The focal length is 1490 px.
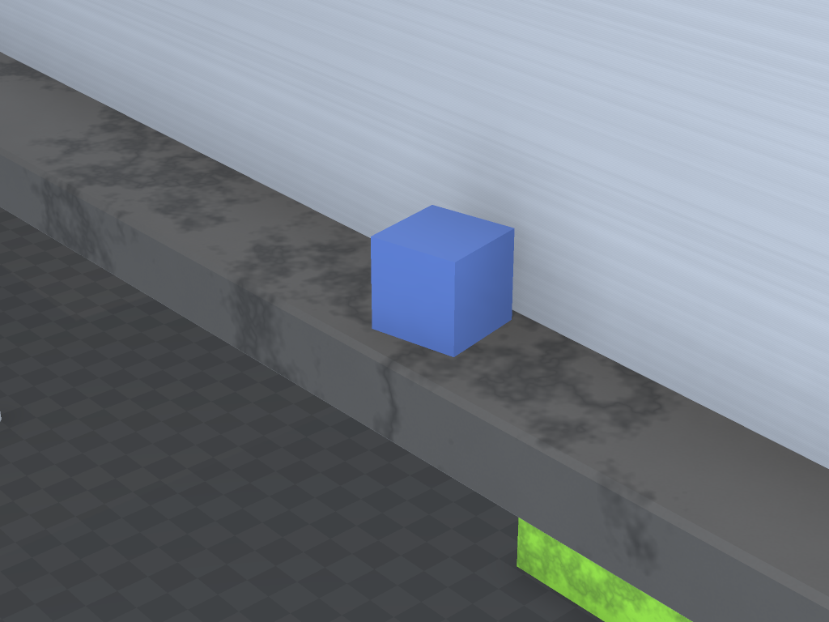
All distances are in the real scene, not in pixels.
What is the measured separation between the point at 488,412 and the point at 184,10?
255 millimetres

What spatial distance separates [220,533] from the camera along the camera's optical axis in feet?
5.54

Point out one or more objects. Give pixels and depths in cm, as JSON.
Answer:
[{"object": "block", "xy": [442, 279], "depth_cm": 45.8}]

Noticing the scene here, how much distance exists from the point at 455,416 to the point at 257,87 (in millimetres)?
193

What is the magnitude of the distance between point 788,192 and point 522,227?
0.11m

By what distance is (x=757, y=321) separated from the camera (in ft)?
1.36

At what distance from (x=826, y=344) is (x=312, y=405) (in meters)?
1.57

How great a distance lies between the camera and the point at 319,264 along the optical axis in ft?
1.74

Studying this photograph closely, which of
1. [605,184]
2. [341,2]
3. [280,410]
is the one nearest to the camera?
[605,184]

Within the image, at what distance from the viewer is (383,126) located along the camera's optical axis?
523 mm

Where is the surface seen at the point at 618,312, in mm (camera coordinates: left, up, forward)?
(-62, 0, 456)

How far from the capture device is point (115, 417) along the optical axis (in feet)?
6.29

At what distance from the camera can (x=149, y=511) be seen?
1.73 m

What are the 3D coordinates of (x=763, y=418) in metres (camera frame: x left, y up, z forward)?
(-0.099, -0.030, 0.422)

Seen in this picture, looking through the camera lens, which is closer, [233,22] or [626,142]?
[626,142]

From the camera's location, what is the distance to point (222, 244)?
0.55 meters

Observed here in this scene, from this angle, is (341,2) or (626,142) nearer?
(626,142)

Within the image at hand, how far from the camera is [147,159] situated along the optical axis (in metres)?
0.62
